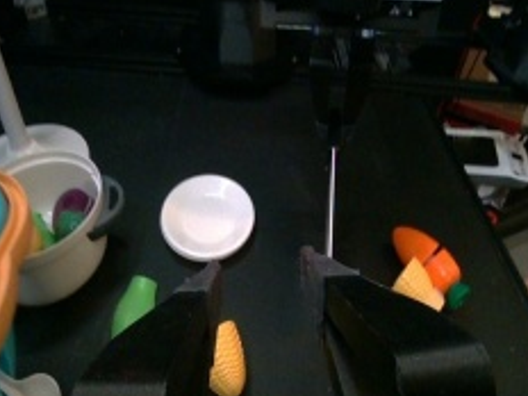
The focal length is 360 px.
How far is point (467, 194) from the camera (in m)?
0.45
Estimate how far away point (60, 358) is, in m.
0.31
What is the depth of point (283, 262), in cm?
37.3
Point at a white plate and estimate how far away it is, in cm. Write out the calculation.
Position in the image: (205, 219)
Edge pixels: (162, 218), (253, 218)
Apparent size = 253 - 162 = 91 px
True size ≈ 9.9 cm
Distance = focal length * true size / apparent size = 360 * 9.9 / 91 = 39.2 cm
